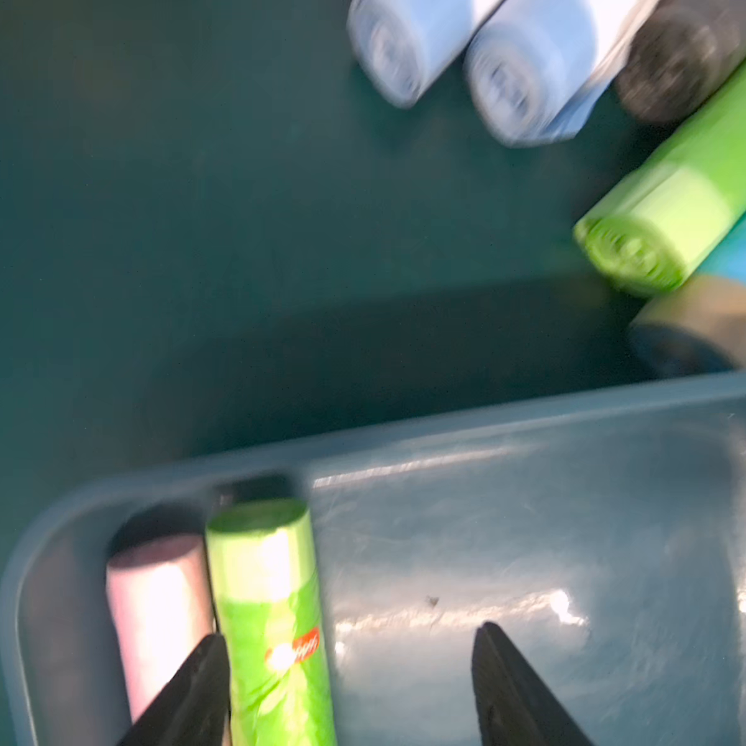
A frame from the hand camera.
the green roll at (672, 208) offset from fingertips (cm; use signs: + is left and up and forward): -13, 7, 12
axial distance tip to the pink roll at (158, 584) (cm): 6
sideways alignment to the pink roll at (158, 584) (cm; use signs: + is left): 8
